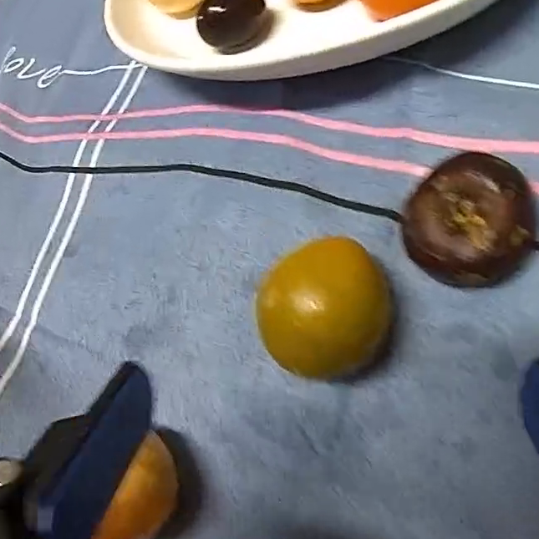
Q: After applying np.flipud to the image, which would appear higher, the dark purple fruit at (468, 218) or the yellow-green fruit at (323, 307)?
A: the yellow-green fruit
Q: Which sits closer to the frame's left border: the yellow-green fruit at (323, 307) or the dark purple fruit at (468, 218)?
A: the yellow-green fruit
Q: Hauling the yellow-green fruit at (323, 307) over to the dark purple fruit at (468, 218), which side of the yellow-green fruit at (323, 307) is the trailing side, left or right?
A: left
